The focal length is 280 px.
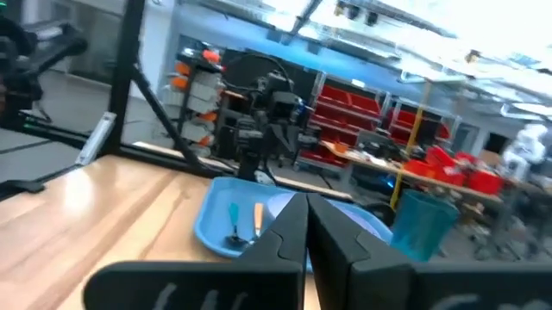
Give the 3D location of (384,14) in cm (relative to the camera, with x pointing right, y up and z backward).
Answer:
(167.6, 222.4, -429.8)

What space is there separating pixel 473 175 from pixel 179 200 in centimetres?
295.1

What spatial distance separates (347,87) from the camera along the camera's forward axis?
401.7 centimetres

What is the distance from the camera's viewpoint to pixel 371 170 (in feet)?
10.840

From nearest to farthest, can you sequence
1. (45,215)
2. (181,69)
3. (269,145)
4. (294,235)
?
1. (294,235)
2. (45,215)
3. (269,145)
4. (181,69)

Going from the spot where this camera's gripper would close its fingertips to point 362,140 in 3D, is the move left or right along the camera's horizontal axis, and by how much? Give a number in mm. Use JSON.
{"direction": "right", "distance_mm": 885}

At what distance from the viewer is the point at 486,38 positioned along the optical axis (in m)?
4.025

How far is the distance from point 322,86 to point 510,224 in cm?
273.7

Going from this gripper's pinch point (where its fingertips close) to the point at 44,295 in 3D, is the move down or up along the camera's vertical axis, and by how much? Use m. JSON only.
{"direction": "down", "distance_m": 0.122}

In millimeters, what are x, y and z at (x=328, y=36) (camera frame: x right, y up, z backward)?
(866, 2031, -4683)

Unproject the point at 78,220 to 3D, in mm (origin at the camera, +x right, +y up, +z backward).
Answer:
(-293, -95, -403)

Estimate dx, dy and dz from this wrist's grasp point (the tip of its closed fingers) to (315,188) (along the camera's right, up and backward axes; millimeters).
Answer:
(109, -82, -761)

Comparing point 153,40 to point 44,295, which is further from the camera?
point 153,40

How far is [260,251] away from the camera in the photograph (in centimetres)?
6.1

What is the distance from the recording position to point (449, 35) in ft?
13.885

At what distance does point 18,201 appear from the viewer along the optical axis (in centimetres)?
40.4

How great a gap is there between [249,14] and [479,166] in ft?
13.271

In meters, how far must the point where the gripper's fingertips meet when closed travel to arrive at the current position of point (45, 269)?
0.349

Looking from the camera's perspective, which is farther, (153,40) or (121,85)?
(153,40)

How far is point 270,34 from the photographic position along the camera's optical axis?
4788 millimetres

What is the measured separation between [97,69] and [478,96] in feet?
21.287

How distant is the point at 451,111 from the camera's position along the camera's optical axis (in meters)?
4.853

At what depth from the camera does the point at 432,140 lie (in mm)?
3613

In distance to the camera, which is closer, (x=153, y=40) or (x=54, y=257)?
(x=54, y=257)

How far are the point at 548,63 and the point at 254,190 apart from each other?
5.402 m

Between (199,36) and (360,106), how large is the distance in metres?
2.969

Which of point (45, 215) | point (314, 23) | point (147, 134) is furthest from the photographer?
point (314, 23)
